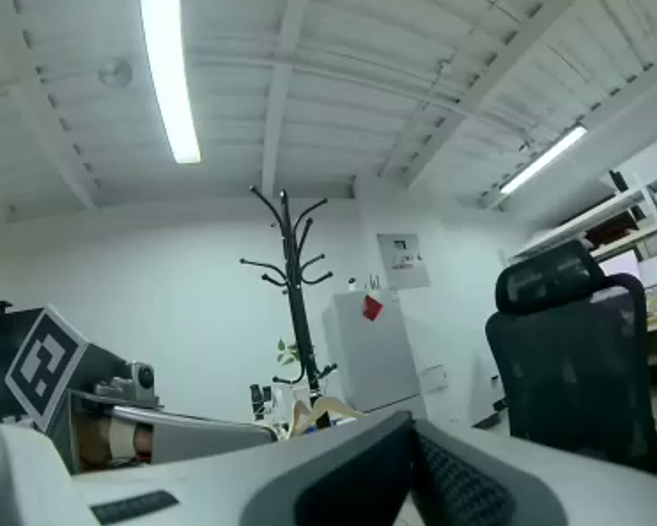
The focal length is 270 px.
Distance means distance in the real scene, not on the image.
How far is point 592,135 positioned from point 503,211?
66.91 inches

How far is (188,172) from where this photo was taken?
243.8 cm

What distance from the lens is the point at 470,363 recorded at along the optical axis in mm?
2237

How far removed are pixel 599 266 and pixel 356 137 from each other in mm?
2227

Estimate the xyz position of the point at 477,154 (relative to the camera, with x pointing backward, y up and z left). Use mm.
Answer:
(-2585, 1264, -1585)

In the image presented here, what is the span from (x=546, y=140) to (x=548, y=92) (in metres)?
0.79

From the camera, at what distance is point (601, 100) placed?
1584 mm

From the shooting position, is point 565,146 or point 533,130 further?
point 533,130

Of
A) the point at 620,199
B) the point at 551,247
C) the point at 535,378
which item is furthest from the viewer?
the point at 551,247

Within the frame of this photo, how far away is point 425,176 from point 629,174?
317.3cm

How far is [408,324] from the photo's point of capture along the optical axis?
2.24 m

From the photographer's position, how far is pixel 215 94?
176.3 cm

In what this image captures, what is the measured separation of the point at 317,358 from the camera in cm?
219.1

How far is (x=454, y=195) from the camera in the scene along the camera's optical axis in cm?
329.7

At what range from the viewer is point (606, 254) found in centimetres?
171.4

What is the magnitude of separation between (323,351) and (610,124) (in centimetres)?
390.1

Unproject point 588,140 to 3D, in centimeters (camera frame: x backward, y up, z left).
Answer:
(-205.2, 158.1, -289.9)

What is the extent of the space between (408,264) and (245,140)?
5.943 ft

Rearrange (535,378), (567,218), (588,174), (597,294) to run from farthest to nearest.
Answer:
(567,218)
(588,174)
(535,378)
(597,294)

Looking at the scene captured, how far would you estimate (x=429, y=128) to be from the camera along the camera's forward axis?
2239 millimetres

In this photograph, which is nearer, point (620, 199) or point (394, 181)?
point (620, 199)

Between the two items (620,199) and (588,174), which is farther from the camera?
(588,174)

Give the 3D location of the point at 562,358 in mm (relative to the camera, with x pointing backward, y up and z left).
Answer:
(-527, -267, -638)
